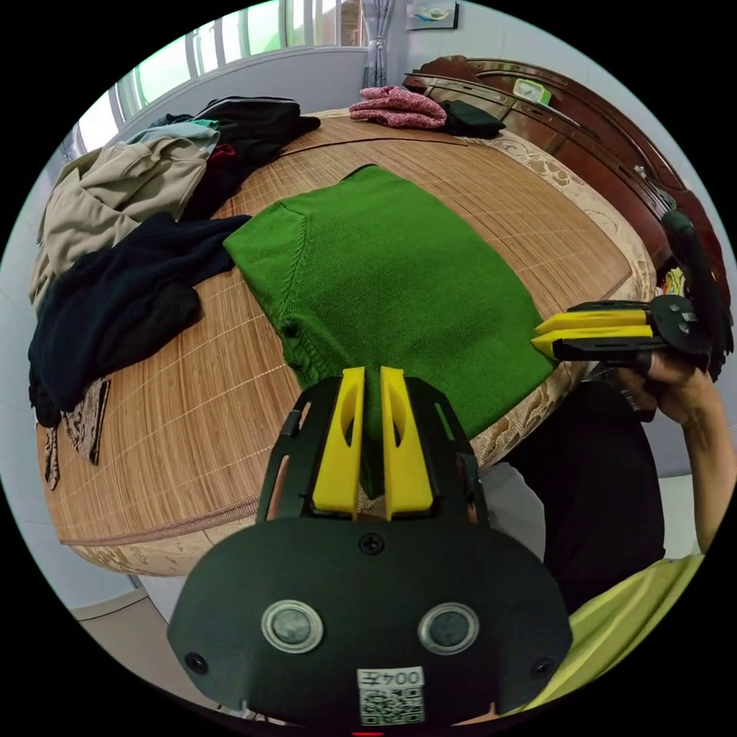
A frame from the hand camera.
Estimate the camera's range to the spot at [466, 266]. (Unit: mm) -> 258 millimetres
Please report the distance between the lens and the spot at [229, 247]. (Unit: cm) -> 27.1 centimetres
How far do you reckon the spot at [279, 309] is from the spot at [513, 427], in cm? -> 32.9 centimetres
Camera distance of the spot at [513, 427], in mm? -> 254 millimetres
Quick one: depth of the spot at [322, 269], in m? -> 0.231 metres
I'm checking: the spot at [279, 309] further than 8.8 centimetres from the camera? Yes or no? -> yes
